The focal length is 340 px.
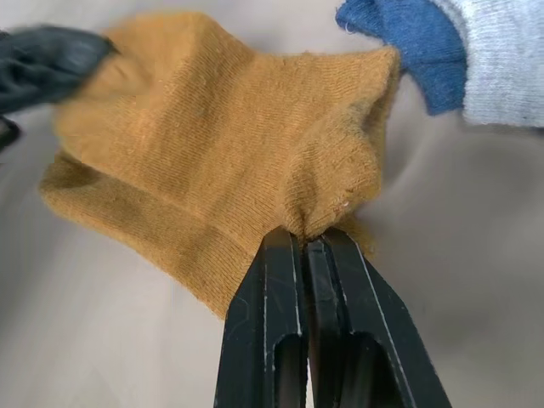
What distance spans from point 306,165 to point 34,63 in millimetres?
125

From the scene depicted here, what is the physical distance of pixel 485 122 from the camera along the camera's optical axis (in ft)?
0.335

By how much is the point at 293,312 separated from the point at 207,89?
0.098 m

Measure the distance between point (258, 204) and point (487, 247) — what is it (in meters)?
0.074

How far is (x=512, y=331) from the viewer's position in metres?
0.094

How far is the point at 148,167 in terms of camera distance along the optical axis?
12.6cm

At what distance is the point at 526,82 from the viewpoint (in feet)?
0.312

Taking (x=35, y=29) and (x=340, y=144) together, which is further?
(x=35, y=29)

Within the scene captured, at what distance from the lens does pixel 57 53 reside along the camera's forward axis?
0.139 metres

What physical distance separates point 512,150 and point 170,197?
12.2cm

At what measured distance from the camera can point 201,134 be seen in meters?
0.131

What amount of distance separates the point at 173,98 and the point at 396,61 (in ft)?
0.267

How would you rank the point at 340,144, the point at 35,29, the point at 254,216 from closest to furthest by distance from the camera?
the point at 340,144
the point at 254,216
the point at 35,29

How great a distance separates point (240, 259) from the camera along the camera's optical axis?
112 mm

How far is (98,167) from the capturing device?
0.132 metres

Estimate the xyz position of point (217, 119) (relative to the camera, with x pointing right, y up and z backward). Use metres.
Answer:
(-0.020, 0.034, -0.133)

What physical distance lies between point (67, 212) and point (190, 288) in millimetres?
71

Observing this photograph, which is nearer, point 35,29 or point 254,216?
point 254,216

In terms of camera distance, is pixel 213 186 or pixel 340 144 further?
pixel 213 186

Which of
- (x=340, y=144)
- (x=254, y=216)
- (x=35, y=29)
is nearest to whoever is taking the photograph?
(x=340, y=144)

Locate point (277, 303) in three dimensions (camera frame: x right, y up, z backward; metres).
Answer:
(0.002, -0.019, -0.063)

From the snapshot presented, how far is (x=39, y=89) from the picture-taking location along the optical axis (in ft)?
0.454

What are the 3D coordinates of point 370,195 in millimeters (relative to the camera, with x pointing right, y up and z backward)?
(28, 2, -90)
